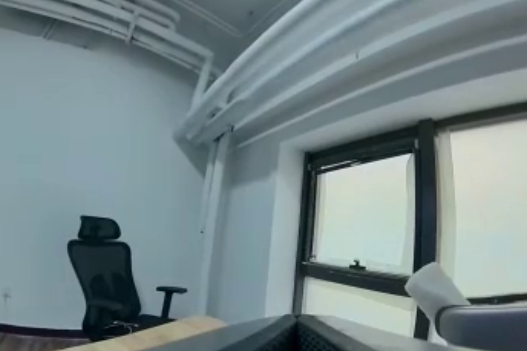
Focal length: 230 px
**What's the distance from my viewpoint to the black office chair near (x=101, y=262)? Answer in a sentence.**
I'd say 51.1 inches.

